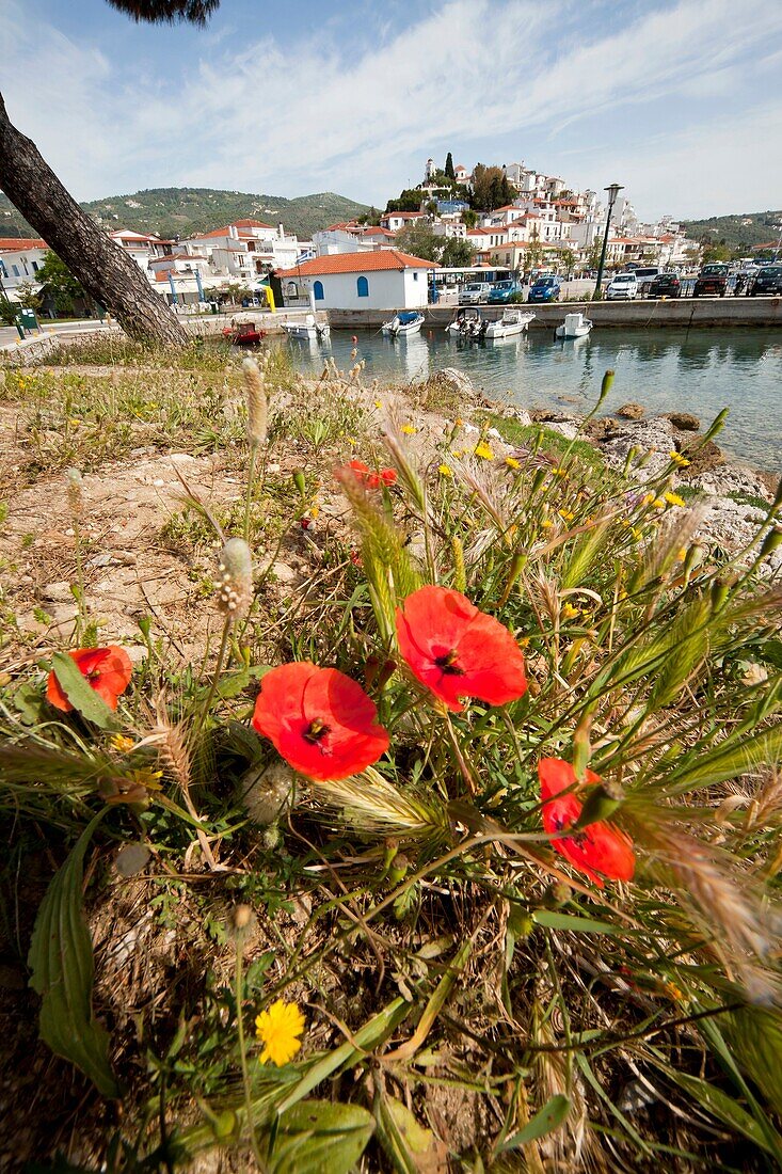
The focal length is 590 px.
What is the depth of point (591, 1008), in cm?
88.8
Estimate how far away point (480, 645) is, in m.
0.914
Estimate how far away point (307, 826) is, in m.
0.981
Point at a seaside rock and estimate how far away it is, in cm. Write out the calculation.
Pixel: (644, 445)
Opposite edges: (604, 457), (672, 438)
Size in pixels = √((672 - 604)² + (457 - 438)²) = 71 px
Physical size ≈ 55.0 cm
Depth = focal length · physical size / size in pixels = 590 · 55.0 / 71 = 457.0 cm
